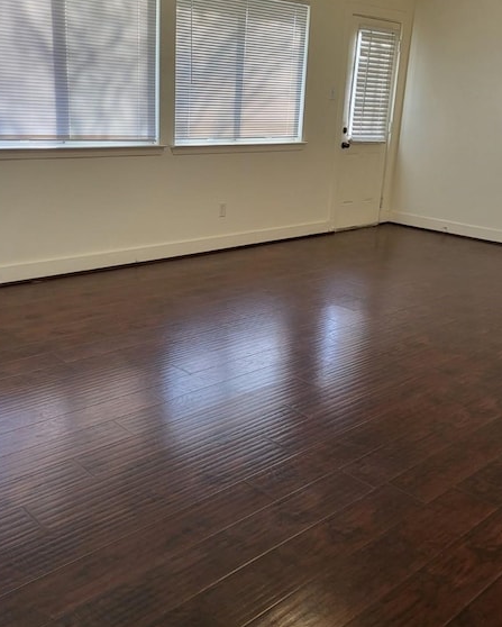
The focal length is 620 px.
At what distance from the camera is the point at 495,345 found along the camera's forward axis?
385 centimetres

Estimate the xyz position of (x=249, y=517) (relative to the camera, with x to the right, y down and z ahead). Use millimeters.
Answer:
(-6, 700, 2162)

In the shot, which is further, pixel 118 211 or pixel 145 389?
pixel 118 211

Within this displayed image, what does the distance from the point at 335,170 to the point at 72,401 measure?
4.50 m

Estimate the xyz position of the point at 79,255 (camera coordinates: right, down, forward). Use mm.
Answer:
(-1330, -449, 4737)

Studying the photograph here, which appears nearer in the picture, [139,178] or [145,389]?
[145,389]

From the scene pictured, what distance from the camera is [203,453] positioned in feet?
8.27

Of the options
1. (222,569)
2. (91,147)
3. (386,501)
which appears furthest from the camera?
(91,147)

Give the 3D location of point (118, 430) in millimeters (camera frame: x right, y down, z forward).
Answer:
(-566, 500, 2641)

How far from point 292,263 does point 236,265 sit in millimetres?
517

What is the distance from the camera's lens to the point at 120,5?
14.6 ft

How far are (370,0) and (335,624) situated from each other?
6.06 m

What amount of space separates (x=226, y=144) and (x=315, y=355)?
8.61 ft

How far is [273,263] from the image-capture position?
17.8ft

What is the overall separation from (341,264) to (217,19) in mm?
2307

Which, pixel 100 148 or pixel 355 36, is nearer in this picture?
pixel 100 148

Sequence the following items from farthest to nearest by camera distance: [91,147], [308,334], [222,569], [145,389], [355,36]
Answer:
[355,36], [91,147], [308,334], [145,389], [222,569]

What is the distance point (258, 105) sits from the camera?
5624 mm

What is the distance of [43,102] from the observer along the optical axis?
4.27 m

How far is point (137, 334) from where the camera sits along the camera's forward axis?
3.68m

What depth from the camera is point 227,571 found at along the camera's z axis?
1913mm

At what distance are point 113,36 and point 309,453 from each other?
3.47 metres

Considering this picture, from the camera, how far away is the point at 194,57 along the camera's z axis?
197 inches
